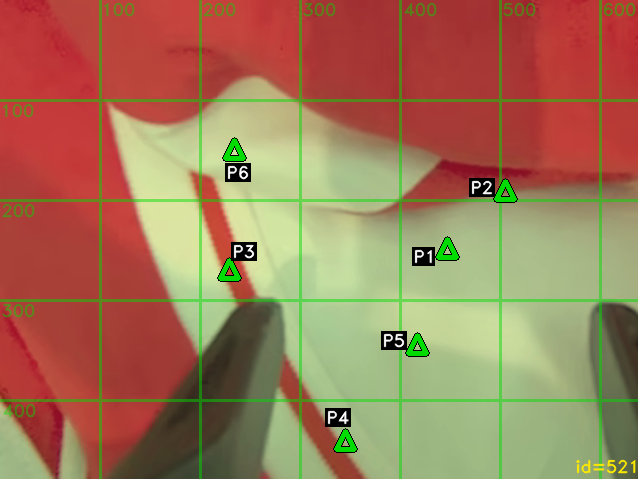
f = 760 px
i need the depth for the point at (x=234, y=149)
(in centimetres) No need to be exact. 13 cm
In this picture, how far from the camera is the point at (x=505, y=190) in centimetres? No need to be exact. 14 cm
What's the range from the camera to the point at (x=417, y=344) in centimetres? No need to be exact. 14 cm
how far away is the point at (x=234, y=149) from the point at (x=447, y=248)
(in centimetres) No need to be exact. 4 cm
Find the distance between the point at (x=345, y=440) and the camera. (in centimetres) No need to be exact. 13 cm
